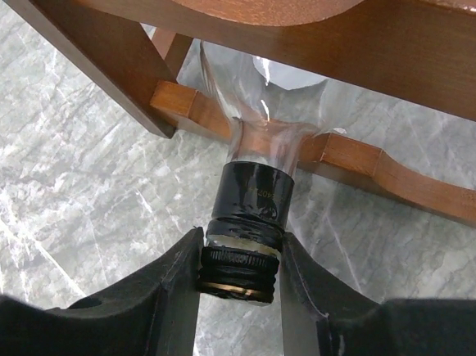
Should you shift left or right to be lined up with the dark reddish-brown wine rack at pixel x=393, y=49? right
